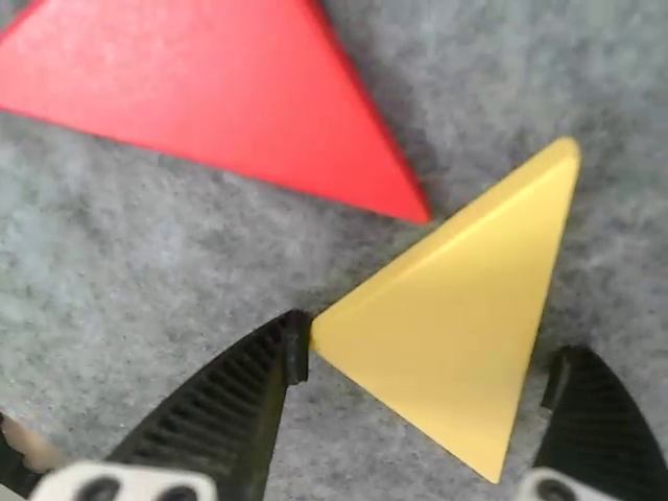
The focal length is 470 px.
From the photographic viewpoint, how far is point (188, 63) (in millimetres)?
89

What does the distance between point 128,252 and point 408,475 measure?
0.347ft

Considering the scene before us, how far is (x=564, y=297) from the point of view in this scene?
10.9cm

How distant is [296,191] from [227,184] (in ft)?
0.052

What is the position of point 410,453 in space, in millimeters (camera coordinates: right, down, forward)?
(25, 62, 142)

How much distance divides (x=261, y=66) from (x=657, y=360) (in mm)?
111

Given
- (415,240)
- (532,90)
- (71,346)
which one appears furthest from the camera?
(71,346)

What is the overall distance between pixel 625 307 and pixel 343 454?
88 millimetres

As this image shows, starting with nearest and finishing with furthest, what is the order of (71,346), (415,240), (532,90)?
1. (532,90)
2. (415,240)
3. (71,346)

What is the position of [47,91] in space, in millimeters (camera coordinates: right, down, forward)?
(-56, -31, 96)

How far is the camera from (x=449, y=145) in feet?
0.303

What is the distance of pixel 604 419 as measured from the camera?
0.290ft

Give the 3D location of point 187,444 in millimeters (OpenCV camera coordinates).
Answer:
(-24, 35, 83)

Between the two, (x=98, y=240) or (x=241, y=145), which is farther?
(x=98, y=240)

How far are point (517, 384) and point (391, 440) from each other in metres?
0.042

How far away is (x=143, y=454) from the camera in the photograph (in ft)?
0.263

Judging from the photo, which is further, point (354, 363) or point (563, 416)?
point (354, 363)

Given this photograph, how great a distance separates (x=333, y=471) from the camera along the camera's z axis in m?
0.149

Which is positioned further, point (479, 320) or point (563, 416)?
point (479, 320)

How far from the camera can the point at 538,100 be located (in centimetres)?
8.6

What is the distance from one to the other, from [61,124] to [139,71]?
22 mm

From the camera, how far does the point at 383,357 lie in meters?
0.121

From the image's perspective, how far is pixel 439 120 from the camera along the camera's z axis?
90mm
